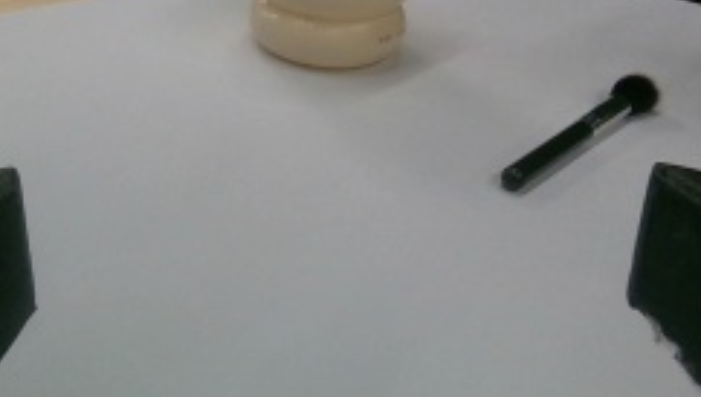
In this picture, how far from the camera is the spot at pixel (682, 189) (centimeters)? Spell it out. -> nine centimetres
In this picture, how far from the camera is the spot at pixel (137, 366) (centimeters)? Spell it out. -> twenty centimetres
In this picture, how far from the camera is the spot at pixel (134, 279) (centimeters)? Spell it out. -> twenty-three centimetres
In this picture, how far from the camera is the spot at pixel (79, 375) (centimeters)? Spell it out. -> nineteen centimetres
